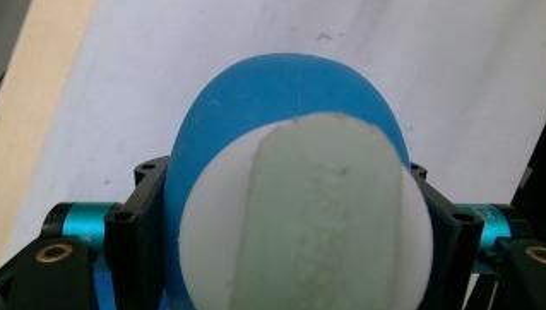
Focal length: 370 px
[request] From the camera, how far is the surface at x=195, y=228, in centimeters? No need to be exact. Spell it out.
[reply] Seven centimetres.
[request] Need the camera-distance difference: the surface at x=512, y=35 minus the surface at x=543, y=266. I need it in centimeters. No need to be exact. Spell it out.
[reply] Thirty-four centimetres.
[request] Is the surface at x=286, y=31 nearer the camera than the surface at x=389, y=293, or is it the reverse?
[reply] The surface at x=389, y=293.
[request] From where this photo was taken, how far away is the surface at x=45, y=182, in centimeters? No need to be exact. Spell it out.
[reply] Forty-two centimetres.
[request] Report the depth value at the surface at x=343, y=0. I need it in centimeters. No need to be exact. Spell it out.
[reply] Forty-two centimetres.
